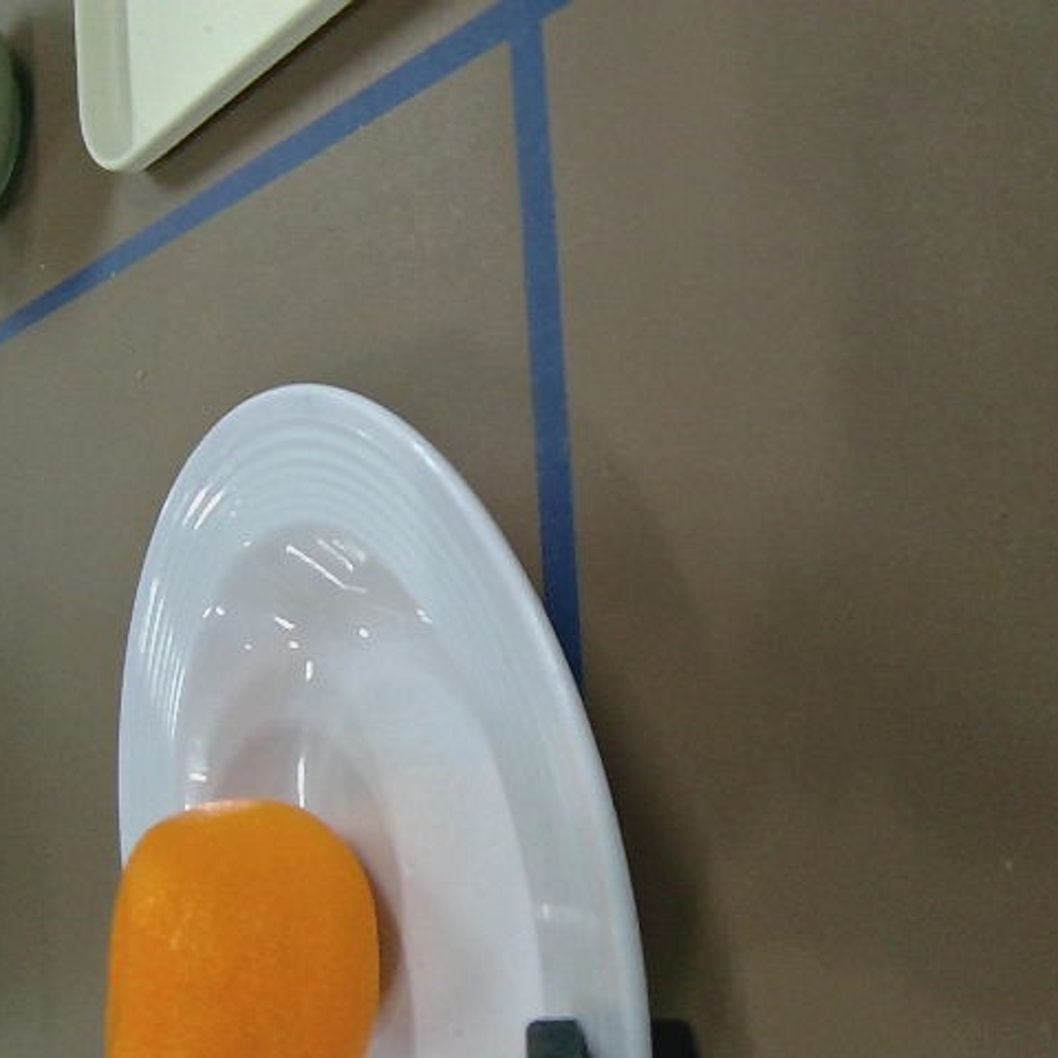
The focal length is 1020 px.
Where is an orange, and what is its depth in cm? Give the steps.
Position in the image: (243, 953)
Edge pixels: (113, 929), (375, 929)
Size in pixels = 375 - 113 = 262 px
Physical size ≈ 5.5 cm
Depth = focal length × physical size / size in pixels = 1020 × 5.5 / 262 = 21.4 cm
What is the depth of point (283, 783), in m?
0.263
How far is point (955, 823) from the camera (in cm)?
16.5
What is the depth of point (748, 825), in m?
0.191
